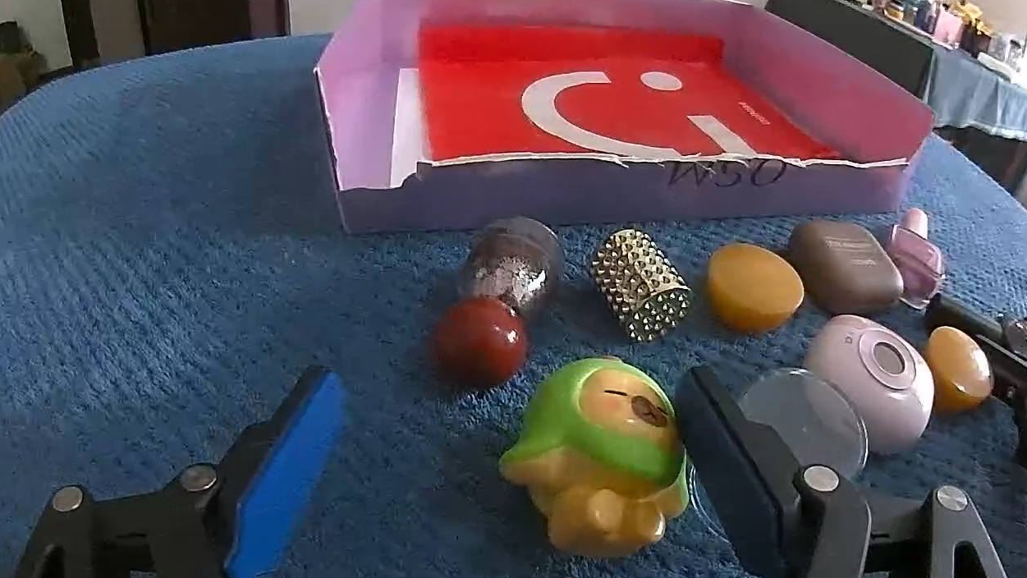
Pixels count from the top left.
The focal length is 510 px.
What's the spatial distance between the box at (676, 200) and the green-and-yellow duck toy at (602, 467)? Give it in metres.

About 0.134 m

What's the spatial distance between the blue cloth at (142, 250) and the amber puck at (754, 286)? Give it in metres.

About 0.243 m

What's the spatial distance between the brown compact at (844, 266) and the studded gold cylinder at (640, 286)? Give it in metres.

About 0.096 m

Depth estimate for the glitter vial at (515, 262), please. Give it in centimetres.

About 15.4 cm

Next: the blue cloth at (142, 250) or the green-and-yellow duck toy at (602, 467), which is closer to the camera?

The green-and-yellow duck toy

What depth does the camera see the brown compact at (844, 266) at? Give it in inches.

About 6.7 in

